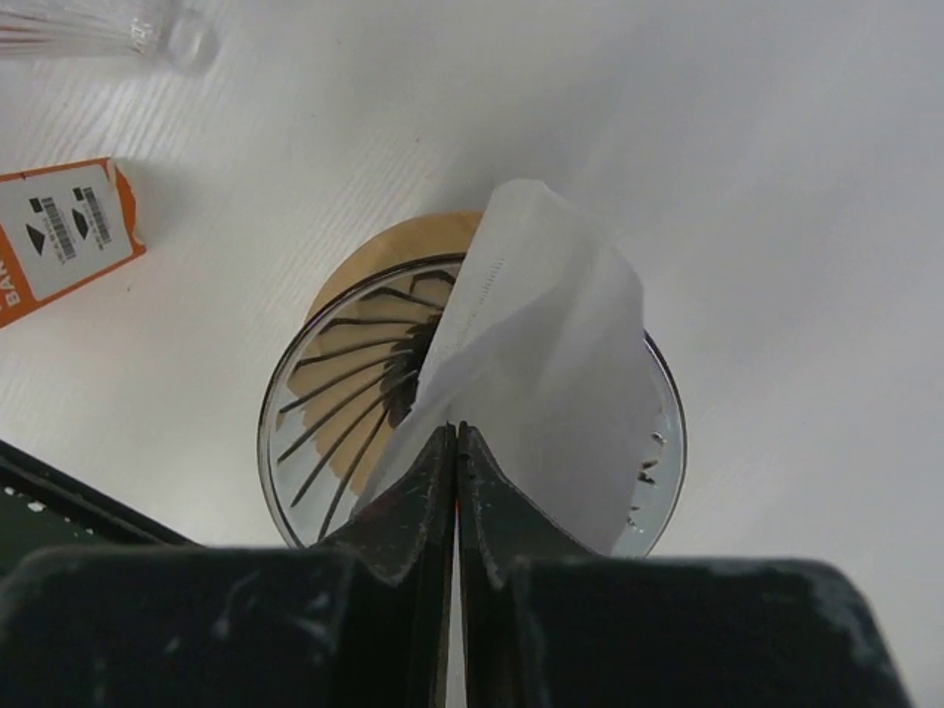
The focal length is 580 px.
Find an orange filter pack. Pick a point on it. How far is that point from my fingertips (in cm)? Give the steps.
Where the fingertips would meet: at (457, 437), depth ≈ 14.9 cm
Orange filter pack: at (67, 214), depth ≈ 26.1 cm
Forward = object depth − fingertip depth = 26.1 − 14.9 = 11.2 cm
Right of the fingertips ≈ -18.1 cm
Down from the fingertips ≈ -8.6 cm
Straight-line distance = √(forward² + right² + down²) = √(11.2² + (-18.1)² + (-8.6)²) = 23.0 cm
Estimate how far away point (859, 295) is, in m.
0.34
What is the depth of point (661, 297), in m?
0.34
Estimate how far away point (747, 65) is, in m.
0.30
